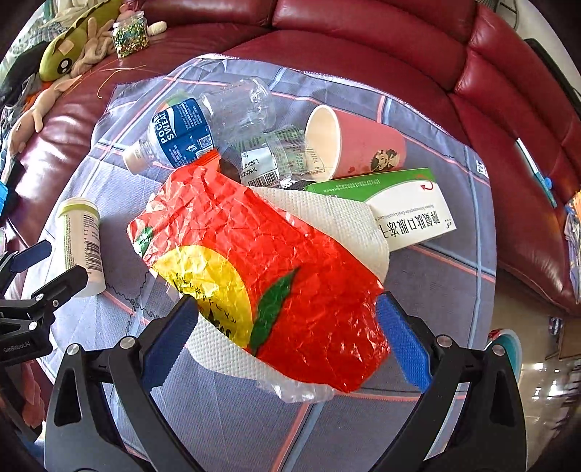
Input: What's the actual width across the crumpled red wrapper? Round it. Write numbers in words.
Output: eight centimetres
